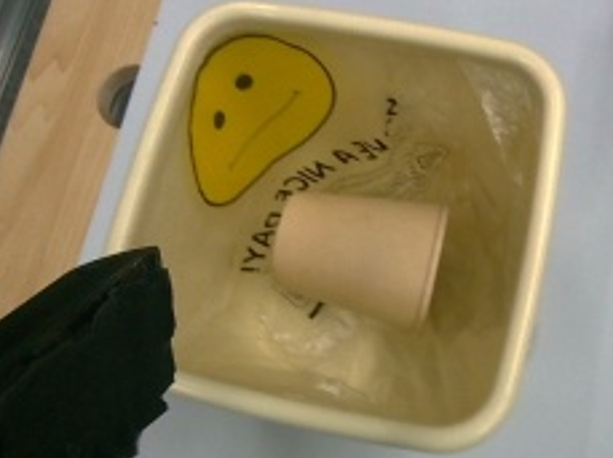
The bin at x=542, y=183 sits 212 mm from the camera.
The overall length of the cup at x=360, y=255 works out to 84 mm.
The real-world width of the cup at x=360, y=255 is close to 55 mm.
